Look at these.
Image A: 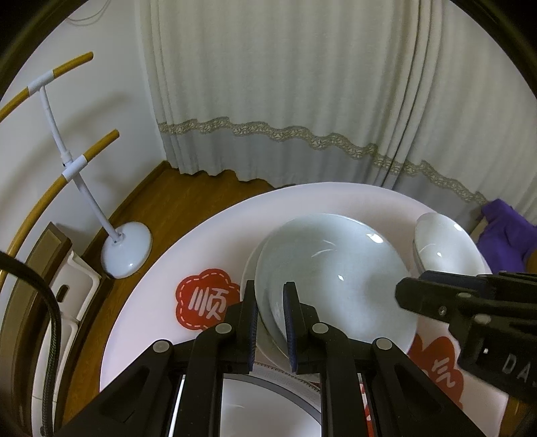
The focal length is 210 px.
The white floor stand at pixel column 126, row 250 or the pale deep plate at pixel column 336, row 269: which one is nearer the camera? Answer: pale deep plate
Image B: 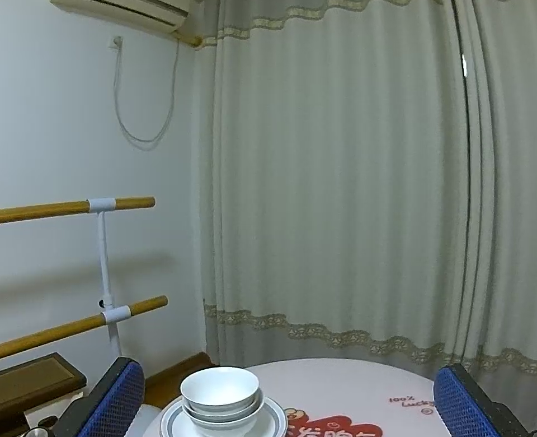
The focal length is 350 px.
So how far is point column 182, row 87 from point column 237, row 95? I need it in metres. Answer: 0.460
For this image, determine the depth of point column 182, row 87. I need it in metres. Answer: 2.124
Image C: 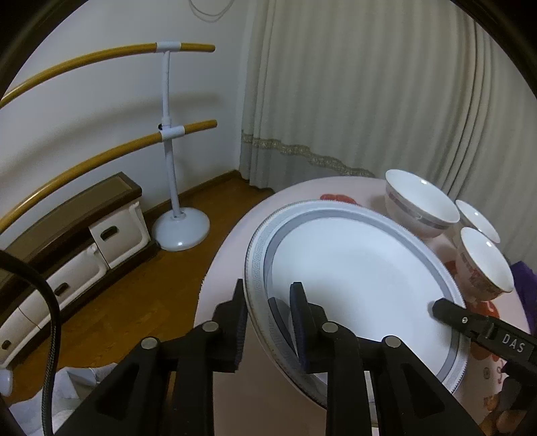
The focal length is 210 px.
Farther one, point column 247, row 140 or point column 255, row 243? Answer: point column 247, row 140
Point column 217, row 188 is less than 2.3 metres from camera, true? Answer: yes
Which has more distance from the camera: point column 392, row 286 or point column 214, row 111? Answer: point column 214, row 111
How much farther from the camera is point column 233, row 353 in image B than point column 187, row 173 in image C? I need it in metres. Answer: 0.483
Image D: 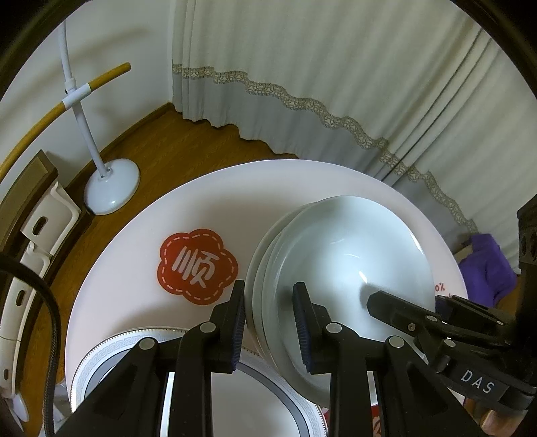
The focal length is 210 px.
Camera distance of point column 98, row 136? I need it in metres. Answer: 0.880
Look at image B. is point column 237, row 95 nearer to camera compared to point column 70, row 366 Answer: no
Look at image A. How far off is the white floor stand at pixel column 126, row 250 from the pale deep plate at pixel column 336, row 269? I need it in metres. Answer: 1.179
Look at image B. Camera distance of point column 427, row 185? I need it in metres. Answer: 1.337
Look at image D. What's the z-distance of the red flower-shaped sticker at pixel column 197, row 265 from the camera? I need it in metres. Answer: 0.207
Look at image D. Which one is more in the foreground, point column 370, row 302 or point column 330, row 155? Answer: point column 370, row 302
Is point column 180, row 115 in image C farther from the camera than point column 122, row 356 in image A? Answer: yes
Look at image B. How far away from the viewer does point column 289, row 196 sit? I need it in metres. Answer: 1.732
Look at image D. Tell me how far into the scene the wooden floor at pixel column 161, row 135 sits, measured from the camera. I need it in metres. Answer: 1.164
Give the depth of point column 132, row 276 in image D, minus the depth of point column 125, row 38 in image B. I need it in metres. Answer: -1.569
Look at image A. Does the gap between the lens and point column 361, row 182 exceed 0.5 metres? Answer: yes
